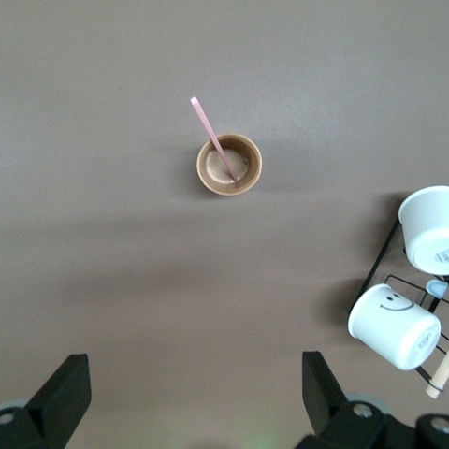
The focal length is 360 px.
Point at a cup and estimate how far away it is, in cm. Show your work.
Pixel: (392, 325)
Opposite edges: (377, 352), (411, 301)
Size in pixels = √((411 - 377)² + (352 - 301)²) = 61 px
Actual size ≈ 8.4 cm
Depth = focal length × actual size / size in pixels = 360 × 8.4 / 61 = 49.6 cm
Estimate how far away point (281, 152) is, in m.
0.573
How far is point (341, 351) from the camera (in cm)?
63.9
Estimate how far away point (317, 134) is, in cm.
56.8
